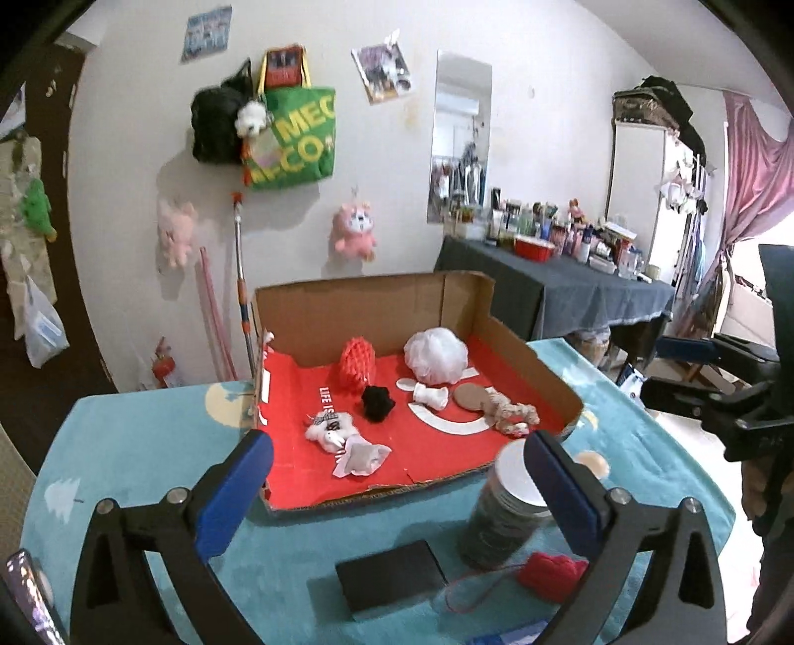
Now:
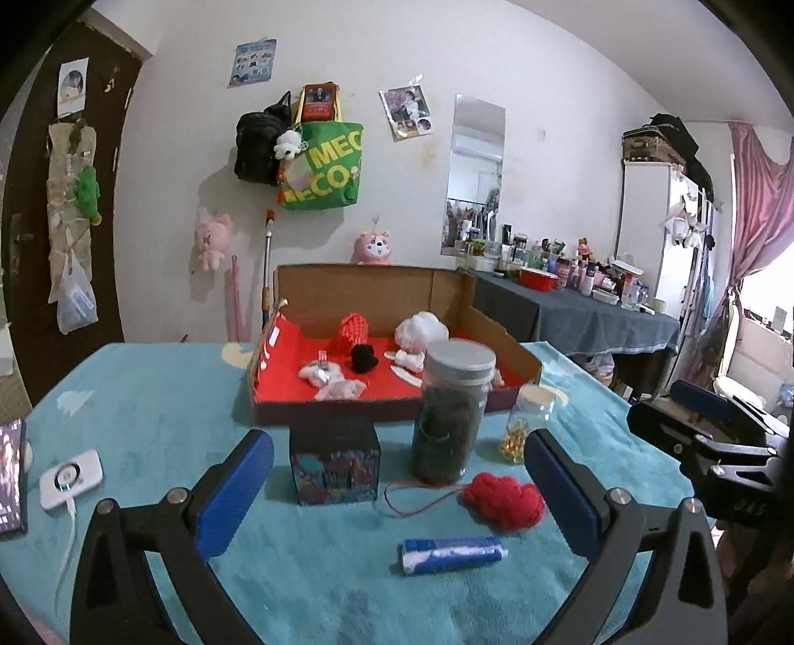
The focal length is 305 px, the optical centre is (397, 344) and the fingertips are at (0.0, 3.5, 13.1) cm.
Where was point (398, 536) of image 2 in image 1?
[464, 636]
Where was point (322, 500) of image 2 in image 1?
[378, 611]
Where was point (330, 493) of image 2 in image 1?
[384, 603]
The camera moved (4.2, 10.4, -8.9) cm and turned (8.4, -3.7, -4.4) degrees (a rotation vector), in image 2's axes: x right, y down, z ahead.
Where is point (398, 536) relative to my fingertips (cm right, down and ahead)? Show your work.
Match in image 1: (464, 636)
Lens distortion: too large to triangulate
Depth ≈ 20.6 cm
Right of the camera ≈ 0.1 cm
Down from the camera ≈ 15.2 cm
Offset = (right, down, depth) − fingertips = (0.1, 15.2, 20.6) − (0.0, 3.5, 13.1) = (0.1, 11.7, 7.5) cm
Between the fingers? no
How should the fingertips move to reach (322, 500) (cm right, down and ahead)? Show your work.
Match in image 1: (378, 611)
Lens distortion: too large to triangulate
Depth ≈ 22.5 cm
Right of the camera ≈ -6.2 cm
Down from the camera ≈ 13.1 cm
Offset = (right, down, depth) − fingertips = (-6.2, 13.1, 22.5) − (0.0, 3.5, 13.1) = (-6.2, 9.6, 9.4) cm
Between the fingers? no
